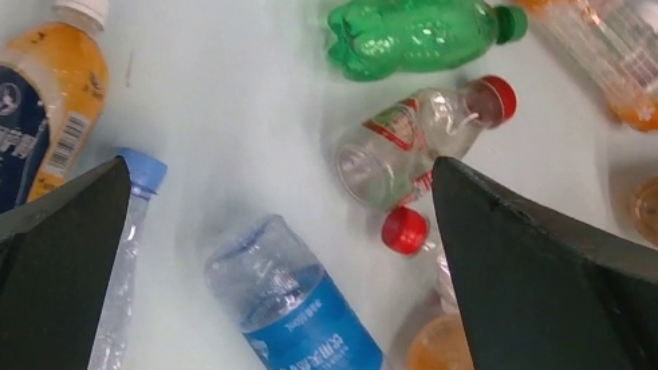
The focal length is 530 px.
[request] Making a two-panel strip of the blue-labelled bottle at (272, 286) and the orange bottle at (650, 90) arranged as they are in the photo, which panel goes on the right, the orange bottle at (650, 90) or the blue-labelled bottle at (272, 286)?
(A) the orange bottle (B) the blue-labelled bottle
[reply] (A) the orange bottle
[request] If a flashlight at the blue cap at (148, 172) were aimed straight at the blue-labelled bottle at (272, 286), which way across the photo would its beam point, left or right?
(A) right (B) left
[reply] (A) right
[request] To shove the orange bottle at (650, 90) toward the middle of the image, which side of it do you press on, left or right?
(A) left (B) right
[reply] (B) right
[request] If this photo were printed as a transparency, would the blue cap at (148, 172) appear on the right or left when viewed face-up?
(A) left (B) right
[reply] (A) left
